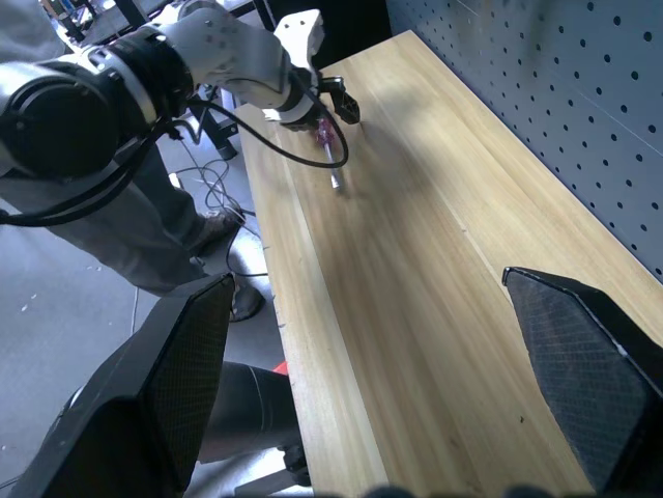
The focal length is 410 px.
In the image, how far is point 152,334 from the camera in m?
0.071

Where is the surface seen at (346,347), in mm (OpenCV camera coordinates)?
(17, 83, 342)

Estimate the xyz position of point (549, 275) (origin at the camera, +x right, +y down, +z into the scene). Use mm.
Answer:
(50, 6, 91)

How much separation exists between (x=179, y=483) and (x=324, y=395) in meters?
0.268

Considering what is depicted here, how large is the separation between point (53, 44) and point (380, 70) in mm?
564

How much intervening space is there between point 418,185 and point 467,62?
0.523 feet

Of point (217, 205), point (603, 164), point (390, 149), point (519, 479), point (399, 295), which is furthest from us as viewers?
point (217, 205)

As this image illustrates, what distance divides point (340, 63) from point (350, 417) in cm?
49.0

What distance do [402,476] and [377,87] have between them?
44.5cm

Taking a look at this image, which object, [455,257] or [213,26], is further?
[455,257]

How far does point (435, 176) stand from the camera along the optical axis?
16.17 inches

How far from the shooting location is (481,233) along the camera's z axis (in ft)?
1.169

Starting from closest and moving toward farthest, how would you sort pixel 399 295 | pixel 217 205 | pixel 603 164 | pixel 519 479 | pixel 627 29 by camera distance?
1. pixel 627 29
2. pixel 519 479
3. pixel 603 164
4. pixel 399 295
5. pixel 217 205

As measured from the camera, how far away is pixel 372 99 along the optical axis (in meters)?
0.518

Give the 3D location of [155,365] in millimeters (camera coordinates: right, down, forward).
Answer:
(-27, 19, 65)

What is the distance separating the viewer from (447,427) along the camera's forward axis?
28.5 centimetres

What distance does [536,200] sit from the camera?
0.356 metres

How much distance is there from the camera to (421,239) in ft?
1.230

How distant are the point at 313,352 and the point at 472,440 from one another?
0.460 ft

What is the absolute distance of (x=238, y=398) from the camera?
398 mm

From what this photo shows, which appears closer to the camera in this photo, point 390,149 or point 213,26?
point 213,26

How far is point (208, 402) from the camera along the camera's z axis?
8.4 cm

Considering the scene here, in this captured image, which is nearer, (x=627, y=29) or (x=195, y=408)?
(x=195, y=408)
